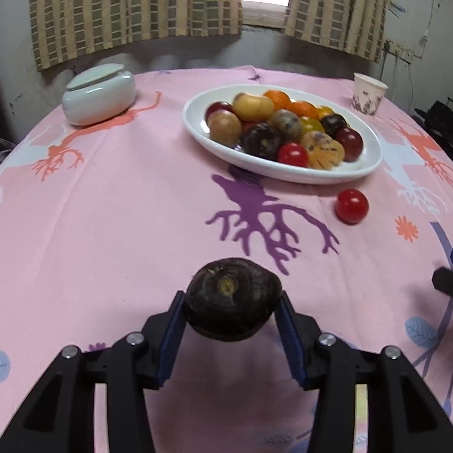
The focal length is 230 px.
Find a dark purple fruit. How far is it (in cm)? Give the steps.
Position in the image: (231, 296)
Opposite edges: (209, 337), (251, 261)
Span in pixels = √((251 − 209)² + (337 − 261)²) = 87 px
True span ≈ 4.3 cm
Distance from the camera = focal length × true span ÷ span in pixels = 230 × 4.3 ÷ 87 = 11.4 cm
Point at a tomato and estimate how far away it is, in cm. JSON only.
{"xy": [351, 207], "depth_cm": 18.0}
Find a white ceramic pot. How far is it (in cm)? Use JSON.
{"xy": [104, 90], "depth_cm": 26.3}
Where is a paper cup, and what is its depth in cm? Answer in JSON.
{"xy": [368, 93], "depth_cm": 31.3}
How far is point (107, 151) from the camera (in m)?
0.239
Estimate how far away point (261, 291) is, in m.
0.106
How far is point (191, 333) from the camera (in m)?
0.133
